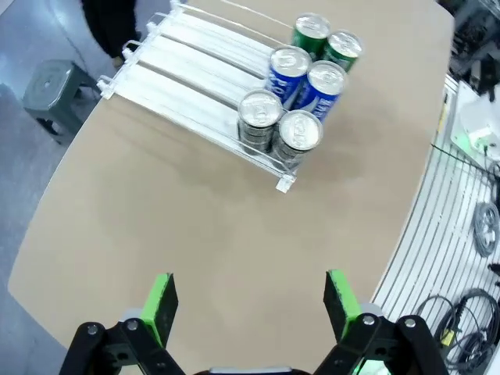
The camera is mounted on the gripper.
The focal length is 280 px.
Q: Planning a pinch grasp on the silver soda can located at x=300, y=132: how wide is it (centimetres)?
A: 4.8
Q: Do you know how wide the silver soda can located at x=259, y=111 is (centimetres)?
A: 4.8
